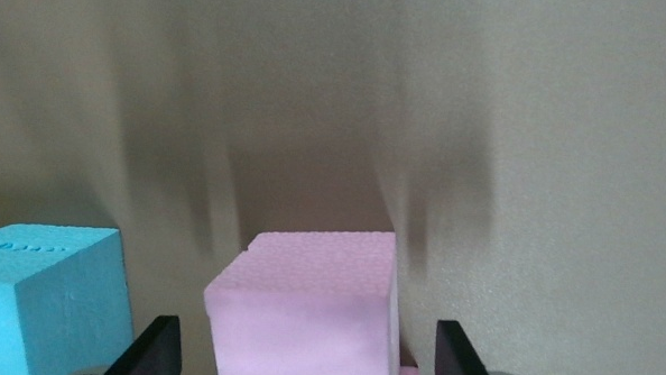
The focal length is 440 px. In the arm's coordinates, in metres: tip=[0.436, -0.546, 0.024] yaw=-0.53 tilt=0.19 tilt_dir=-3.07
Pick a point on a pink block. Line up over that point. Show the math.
Pink block: at (306, 336)
Going straight down, the gripper lands at: (309, 342)
Error right in the image ≈ 0.007 m
Error up in the image ≈ 0.022 m
Image right, in the arm's axes = (cos(yaw), sin(yaw)) = (cos(-0.53), sin(-0.53)) = (0.863, -0.506)
Image up, in the arm's axes = (-sin(yaw), cos(yaw)) = (0.506, 0.863)
Move = error right × image right + error up × image up = 0.007 × (0.863, -0.506) + 0.022 × (0.506, 0.863) = (0.017, 0.015) m
Target = tip + move = (0.436, -0.546) + (0.017, 0.015) = (0.453, -0.531) m
Distance to move = √(0.017² + 0.015²) = 0.023 m
Lined up already (within 0.02 m)? 0.023 ≥ 0.02, so no
